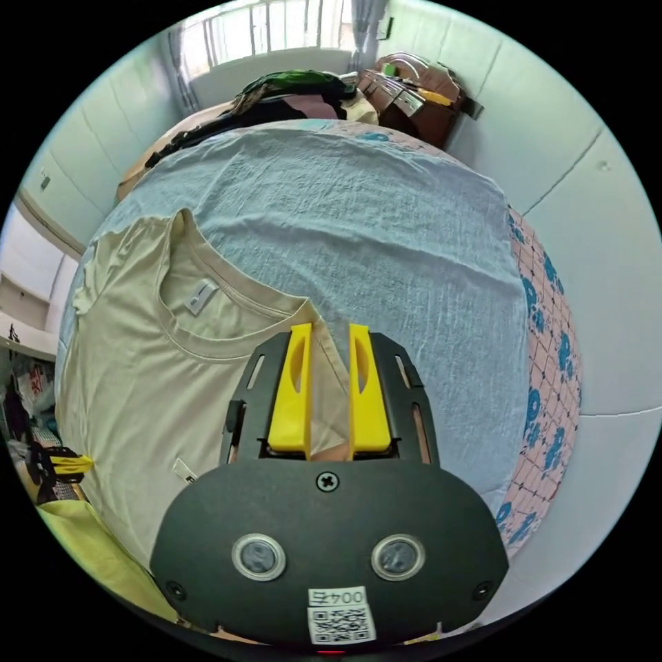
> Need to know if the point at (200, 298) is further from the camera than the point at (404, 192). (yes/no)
No
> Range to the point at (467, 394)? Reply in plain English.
The distance from the camera to the point at (467, 394) is 206mm.
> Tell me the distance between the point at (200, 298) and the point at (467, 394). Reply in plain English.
Between the point at (200, 298) and the point at (467, 394), the distance is 375mm.
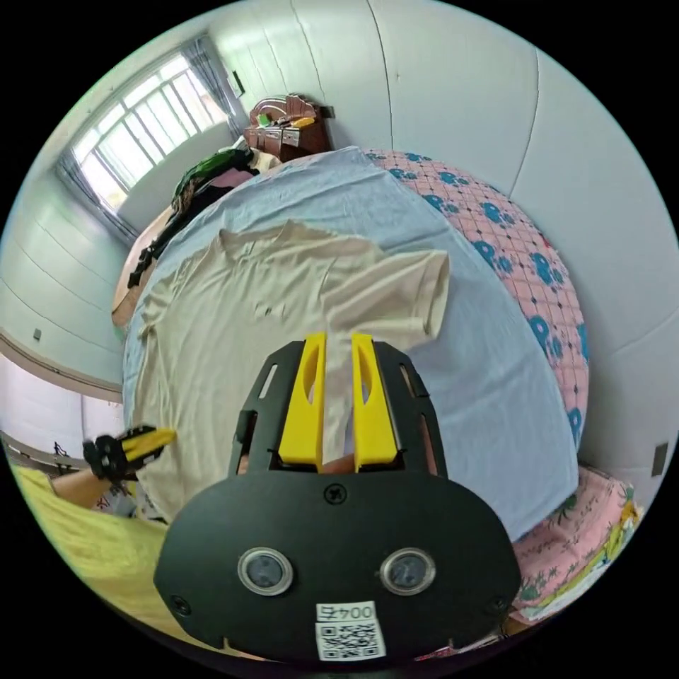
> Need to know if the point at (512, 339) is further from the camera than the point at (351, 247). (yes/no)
No
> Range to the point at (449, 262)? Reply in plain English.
The distance from the camera to the point at (449, 262) is 362mm.
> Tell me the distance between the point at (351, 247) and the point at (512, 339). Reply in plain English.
Between the point at (351, 247) and the point at (512, 339), the distance is 380mm.
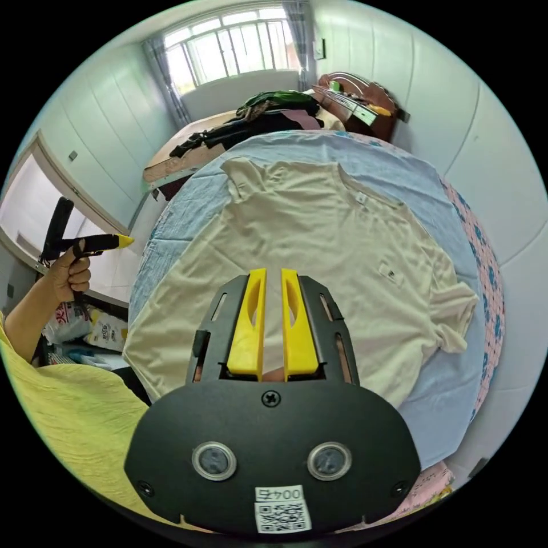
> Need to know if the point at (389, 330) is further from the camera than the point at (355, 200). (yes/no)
No
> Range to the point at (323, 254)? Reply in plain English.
The distance from the camera to the point at (323, 254) is 356mm.
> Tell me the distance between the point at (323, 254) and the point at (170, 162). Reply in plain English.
Between the point at (323, 254) and the point at (170, 162), the distance is 2090mm.
